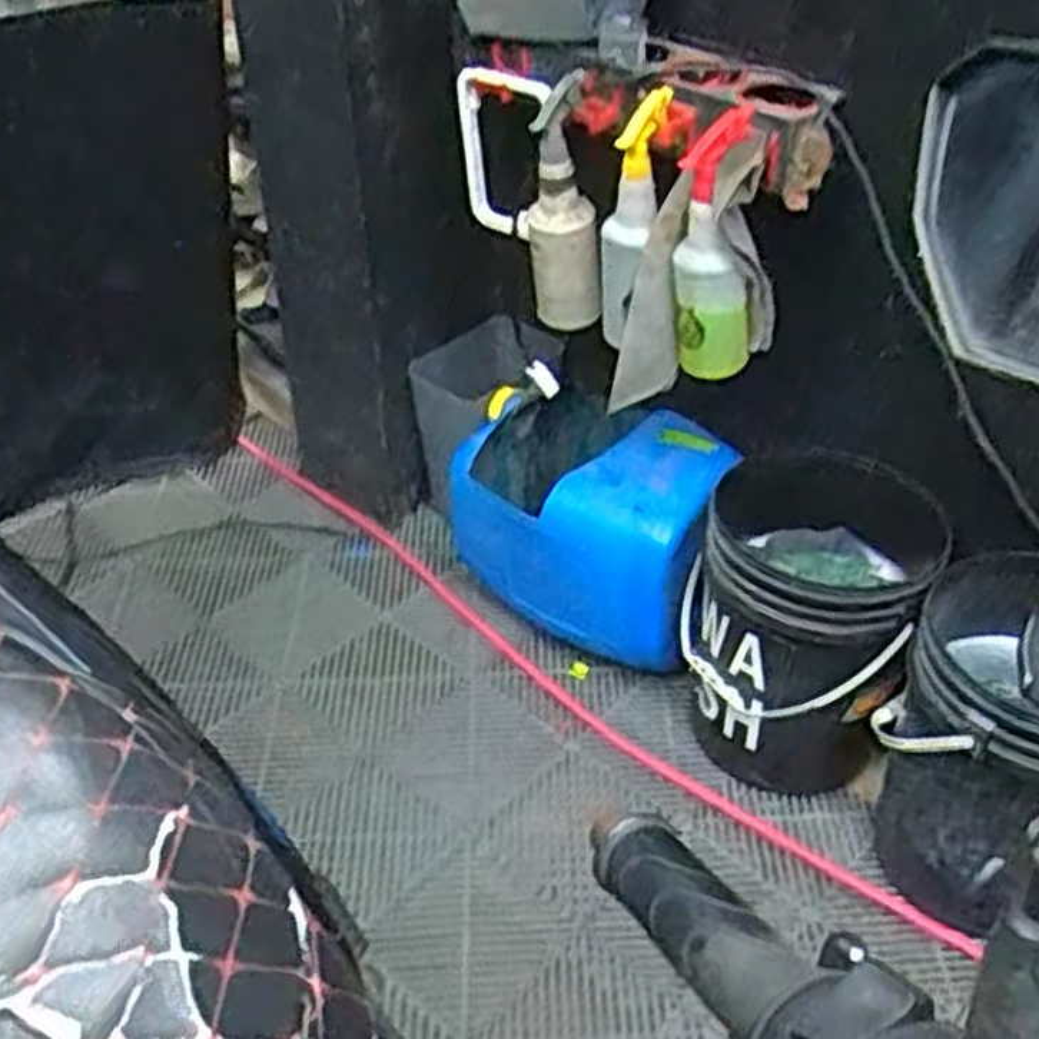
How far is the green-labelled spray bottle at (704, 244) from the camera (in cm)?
134.4
